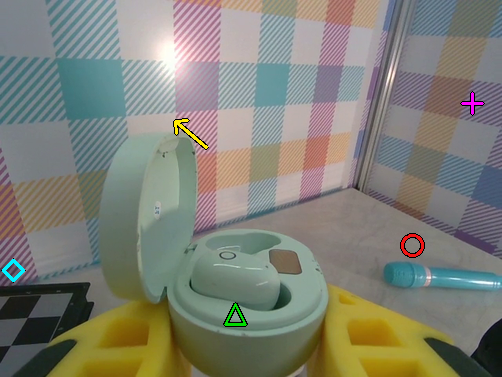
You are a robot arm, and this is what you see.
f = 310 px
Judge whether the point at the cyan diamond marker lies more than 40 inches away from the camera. no
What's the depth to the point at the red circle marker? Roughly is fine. about 27 inches
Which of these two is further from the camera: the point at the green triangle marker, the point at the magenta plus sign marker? the point at the magenta plus sign marker
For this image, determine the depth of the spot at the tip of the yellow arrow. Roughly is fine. about 22 inches
